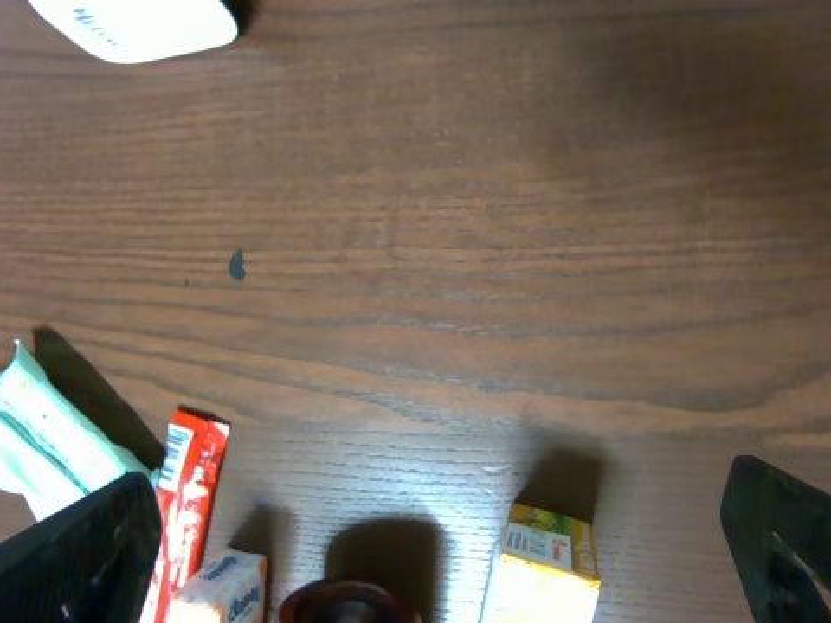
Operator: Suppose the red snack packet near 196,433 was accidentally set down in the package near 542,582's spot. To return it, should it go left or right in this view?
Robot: Left.
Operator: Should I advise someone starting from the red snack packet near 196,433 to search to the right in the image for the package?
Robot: Yes.
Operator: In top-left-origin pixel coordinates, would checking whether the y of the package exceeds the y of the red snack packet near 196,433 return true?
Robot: Yes.
